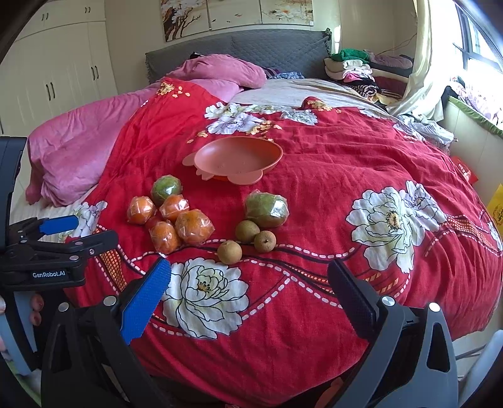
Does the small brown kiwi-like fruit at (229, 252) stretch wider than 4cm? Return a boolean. False
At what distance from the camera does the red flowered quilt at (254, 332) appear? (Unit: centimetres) 14.5cm.
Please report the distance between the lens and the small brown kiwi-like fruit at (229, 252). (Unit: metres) 0.191m.
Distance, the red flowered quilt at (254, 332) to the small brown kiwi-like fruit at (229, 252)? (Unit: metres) 0.083m.
